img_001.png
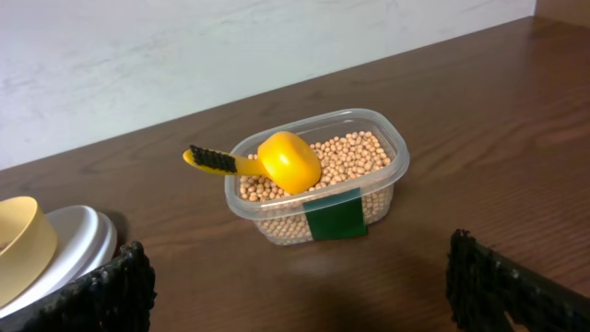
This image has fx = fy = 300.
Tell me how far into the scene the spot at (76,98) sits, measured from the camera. 544 mm
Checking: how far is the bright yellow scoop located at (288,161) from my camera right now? 261 mm
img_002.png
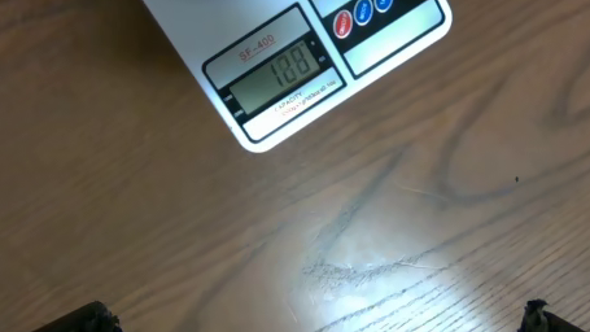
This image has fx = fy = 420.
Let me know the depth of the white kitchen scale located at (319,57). 252 mm
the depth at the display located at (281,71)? 252 mm
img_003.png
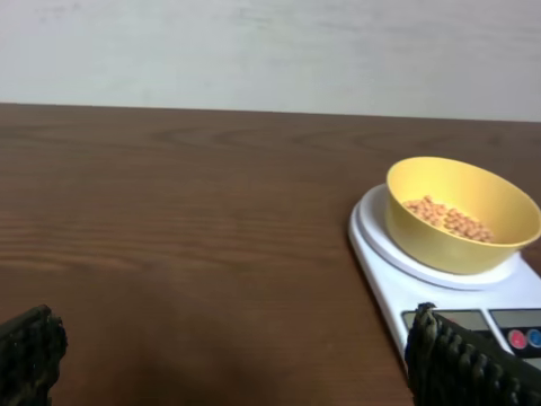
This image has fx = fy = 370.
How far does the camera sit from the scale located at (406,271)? 309 mm
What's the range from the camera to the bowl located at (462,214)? 359 mm
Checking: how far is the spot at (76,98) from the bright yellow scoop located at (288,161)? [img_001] 498 mm
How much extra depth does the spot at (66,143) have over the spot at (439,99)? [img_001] 161 mm
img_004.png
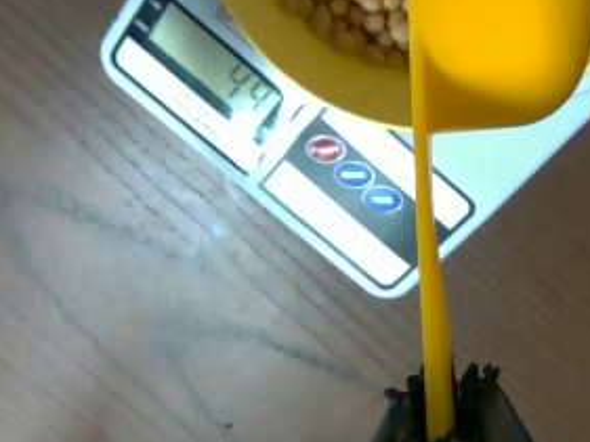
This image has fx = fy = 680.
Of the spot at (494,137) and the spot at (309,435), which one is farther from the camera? the spot at (309,435)
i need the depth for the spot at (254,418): 337 mm
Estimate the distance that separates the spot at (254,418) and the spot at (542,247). 160 mm
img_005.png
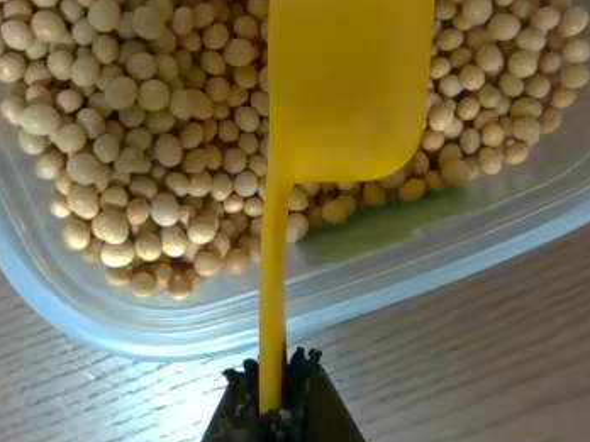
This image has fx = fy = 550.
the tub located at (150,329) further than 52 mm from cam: yes
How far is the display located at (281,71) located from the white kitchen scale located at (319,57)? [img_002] 24 mm
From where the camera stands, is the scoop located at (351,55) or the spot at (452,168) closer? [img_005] the scoop located at (351,55)
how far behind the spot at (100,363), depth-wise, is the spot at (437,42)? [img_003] 366 mm
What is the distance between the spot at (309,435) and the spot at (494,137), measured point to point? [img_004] 175 mm
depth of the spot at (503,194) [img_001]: 273 mm
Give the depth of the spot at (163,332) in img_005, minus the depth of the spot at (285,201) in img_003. -296 mm
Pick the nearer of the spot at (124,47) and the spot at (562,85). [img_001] the spot at (562,85)
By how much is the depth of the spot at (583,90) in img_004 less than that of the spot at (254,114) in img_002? 39 mm
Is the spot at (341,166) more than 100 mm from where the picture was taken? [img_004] yes
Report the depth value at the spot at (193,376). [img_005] 205 mm
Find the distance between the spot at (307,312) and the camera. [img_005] 126 mm
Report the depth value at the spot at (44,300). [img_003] 268 mm
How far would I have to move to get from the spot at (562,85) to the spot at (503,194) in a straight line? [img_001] 233 mm
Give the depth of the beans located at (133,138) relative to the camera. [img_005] 127 mm
